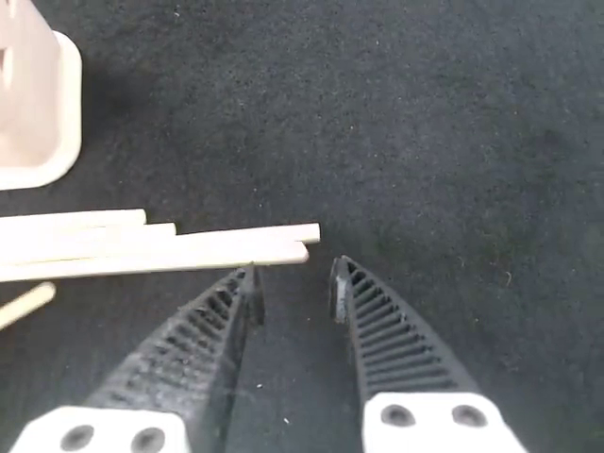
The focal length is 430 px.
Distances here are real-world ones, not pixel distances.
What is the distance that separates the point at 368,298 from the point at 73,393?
0.11 meters

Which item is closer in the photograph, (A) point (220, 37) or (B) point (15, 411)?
(B) point (15, 411)

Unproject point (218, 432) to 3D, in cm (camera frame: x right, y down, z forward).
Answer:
(-1.6, 4.4, 9.0)

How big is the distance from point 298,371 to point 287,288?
30 mm

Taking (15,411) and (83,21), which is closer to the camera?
(15,411)

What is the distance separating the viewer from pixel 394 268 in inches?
6.48

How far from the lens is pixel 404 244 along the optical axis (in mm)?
167

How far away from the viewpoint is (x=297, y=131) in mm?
179

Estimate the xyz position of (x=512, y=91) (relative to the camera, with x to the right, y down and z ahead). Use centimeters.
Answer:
(9.2, -5.5, 18.4)

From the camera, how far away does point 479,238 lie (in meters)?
0.17

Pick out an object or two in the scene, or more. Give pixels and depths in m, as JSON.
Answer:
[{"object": "loose chopsticks", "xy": [159, 247], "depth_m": 0.165}]

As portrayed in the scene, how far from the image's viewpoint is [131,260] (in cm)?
16.3

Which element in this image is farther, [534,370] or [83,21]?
[83,21]

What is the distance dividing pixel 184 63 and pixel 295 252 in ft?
0.32

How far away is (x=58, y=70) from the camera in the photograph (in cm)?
17.7

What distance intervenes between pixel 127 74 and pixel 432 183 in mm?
138

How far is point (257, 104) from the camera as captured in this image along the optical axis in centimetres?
18.3

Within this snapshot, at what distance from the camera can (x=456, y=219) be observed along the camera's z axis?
17.0 cm
